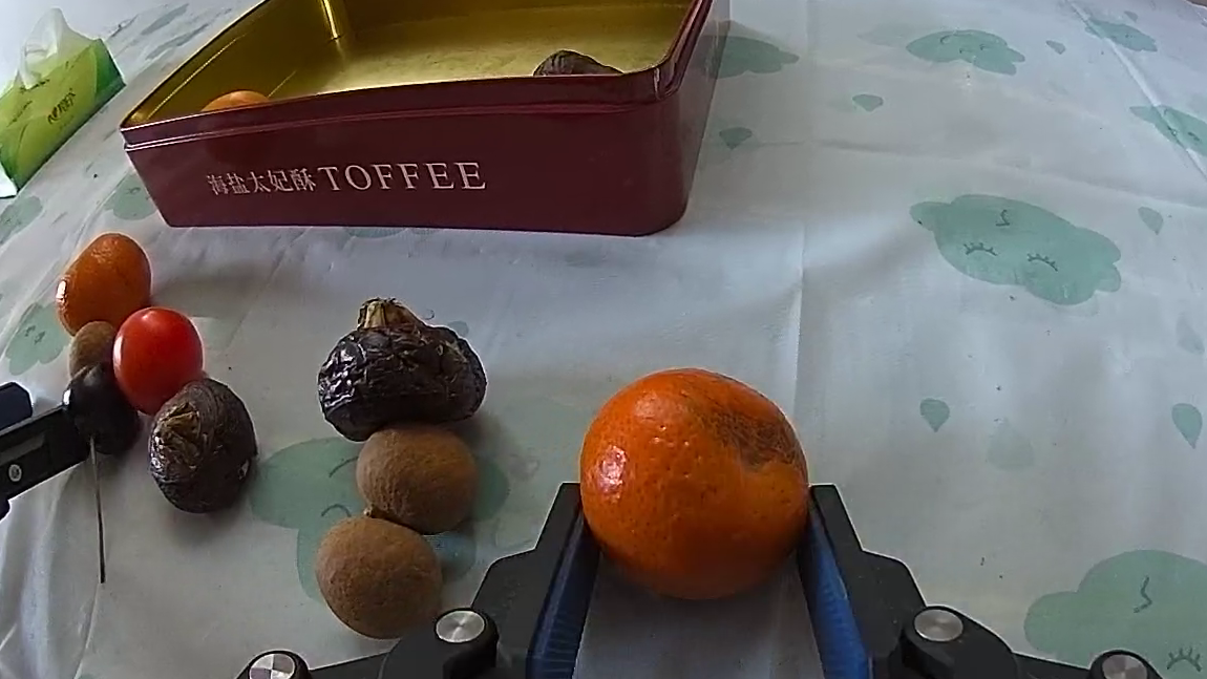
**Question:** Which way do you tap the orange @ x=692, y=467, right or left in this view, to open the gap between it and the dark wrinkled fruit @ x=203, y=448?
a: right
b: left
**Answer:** a: right

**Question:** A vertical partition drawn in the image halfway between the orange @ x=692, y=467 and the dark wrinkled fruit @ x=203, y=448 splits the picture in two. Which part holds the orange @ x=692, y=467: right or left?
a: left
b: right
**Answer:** b: right

